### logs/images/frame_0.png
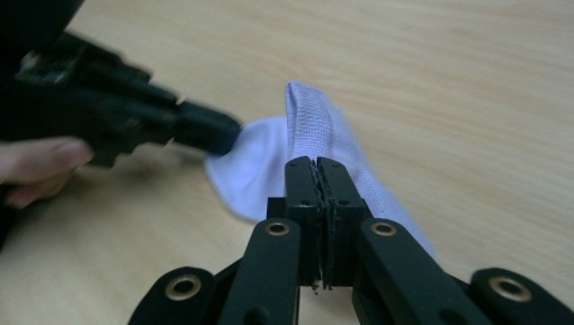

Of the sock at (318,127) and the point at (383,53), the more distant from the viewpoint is the point at (383,53).
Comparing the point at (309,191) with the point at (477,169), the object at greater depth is the point at (477,169).
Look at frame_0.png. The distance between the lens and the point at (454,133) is 183 millimetres.
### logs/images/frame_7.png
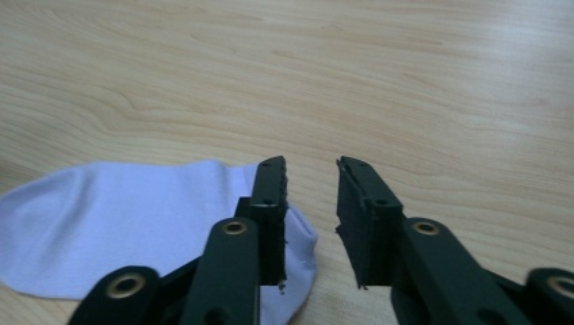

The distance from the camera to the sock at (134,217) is 165 millimetres.
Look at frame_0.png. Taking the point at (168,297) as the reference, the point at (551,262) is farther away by 77 millimetres.
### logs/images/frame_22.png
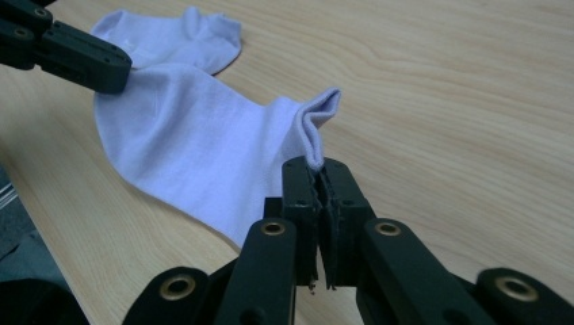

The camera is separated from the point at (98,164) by 216 millimetres.
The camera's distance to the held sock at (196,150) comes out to 190 millimetres.
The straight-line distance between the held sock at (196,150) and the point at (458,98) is 173 millimetres.
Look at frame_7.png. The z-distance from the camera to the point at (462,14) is 291 millimetres.
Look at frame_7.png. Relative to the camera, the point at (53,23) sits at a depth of 330 millimetres.
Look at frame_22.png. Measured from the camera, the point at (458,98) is 190 millimetres away.
